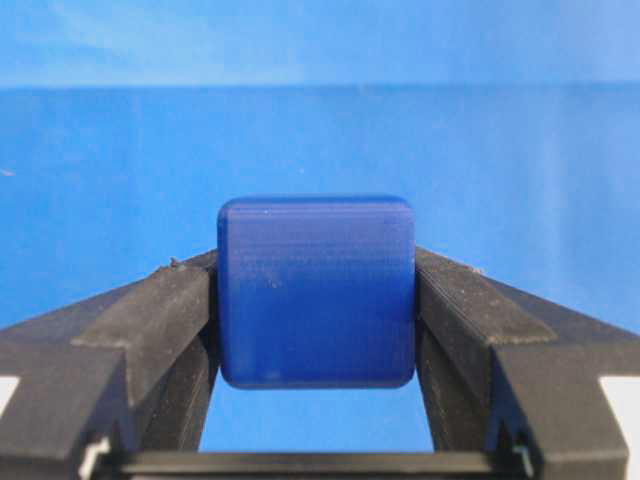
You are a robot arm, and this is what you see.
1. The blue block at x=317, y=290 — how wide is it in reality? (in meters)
Roughly 0.041 m.
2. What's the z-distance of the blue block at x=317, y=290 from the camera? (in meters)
0.132 m from the camera.
